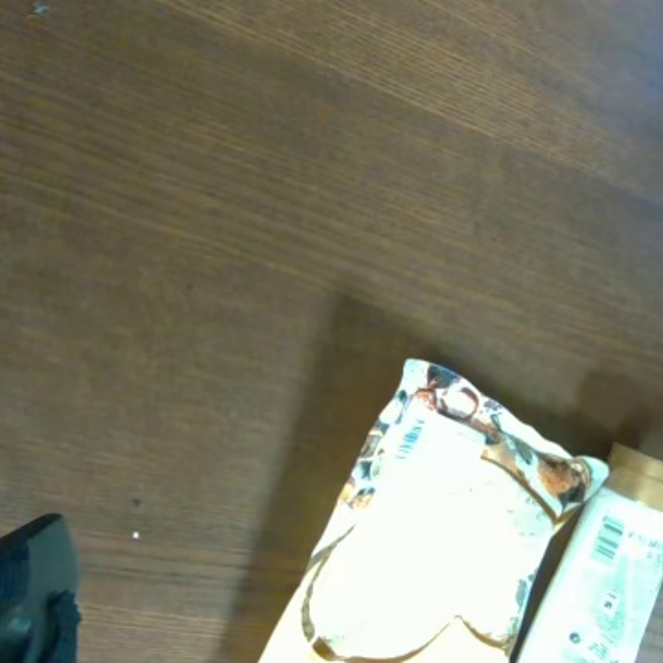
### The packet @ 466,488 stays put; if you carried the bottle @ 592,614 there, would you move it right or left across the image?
left

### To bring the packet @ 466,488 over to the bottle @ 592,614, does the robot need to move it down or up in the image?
down

